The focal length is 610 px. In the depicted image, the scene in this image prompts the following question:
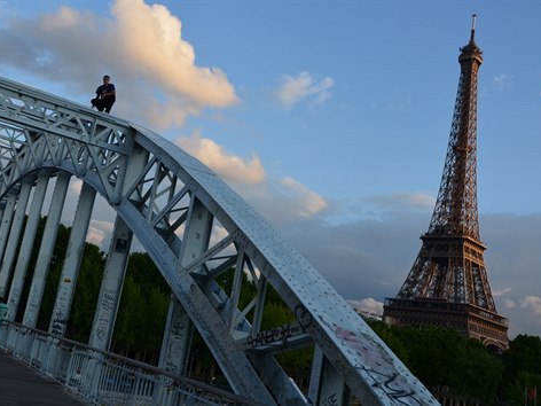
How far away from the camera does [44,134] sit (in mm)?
16442

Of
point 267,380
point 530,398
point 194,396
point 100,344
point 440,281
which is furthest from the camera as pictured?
point 440,281

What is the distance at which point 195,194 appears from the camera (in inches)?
352

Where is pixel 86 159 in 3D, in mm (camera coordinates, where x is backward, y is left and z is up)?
(-13412, 4084, 954)

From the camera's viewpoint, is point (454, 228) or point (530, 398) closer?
point (530, 398)

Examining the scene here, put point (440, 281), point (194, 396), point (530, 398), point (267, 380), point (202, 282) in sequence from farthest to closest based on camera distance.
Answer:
point (440, 281)
point (530, 398)
point (202, 282)
point (267, 380)
point (194, 396)

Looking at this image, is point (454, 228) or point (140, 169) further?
point (454, 228)

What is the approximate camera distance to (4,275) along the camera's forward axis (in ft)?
63.7

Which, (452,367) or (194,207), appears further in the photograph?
(452,367)

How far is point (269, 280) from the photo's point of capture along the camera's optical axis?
23.3 feet

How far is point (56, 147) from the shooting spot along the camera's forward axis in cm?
1661

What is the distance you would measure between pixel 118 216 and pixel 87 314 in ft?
102

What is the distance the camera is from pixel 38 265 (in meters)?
14.7

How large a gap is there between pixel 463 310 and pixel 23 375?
67820mm

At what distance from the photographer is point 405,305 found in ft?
243

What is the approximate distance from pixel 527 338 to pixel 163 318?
42.1 meters

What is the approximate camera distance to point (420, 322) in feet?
242

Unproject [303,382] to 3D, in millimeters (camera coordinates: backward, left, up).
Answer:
(-52646, -2776, -15355)

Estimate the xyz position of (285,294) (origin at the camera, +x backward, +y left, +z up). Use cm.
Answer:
(-679, -17, -101)

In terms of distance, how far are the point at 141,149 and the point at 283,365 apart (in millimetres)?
35083

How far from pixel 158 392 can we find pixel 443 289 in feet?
230

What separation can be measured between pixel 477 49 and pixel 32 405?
81.9m

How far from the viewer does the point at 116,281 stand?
11.4m
